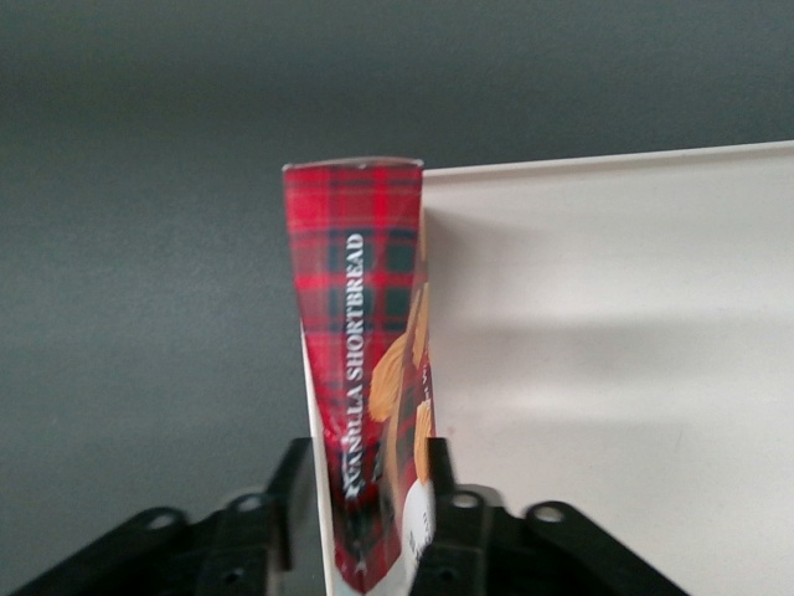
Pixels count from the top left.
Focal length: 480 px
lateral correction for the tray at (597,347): 112 mm to the right
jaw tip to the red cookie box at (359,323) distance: 57 mm
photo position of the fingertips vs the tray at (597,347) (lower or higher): lower
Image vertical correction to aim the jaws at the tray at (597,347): up
